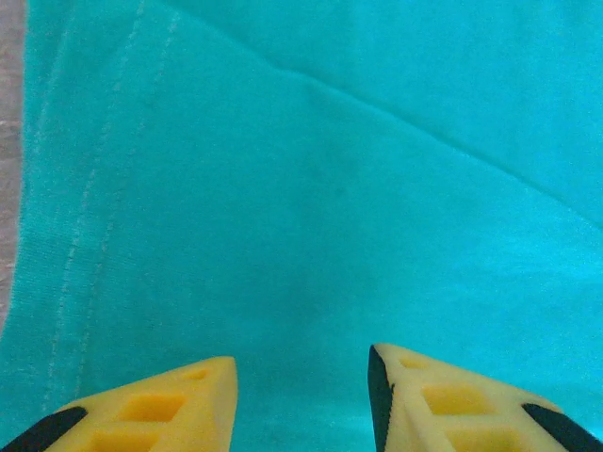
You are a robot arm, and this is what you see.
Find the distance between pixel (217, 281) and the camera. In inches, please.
Looks like 4.0 in.
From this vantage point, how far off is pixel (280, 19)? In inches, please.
Approximately 3.5 in.
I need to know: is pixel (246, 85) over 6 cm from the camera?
Yes
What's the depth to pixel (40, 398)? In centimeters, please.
Maybe 9.7 cm.
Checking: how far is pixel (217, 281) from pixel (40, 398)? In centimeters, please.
About 5.5 cm apart.
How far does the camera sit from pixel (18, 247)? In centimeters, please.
The depth is 8.7 cm.
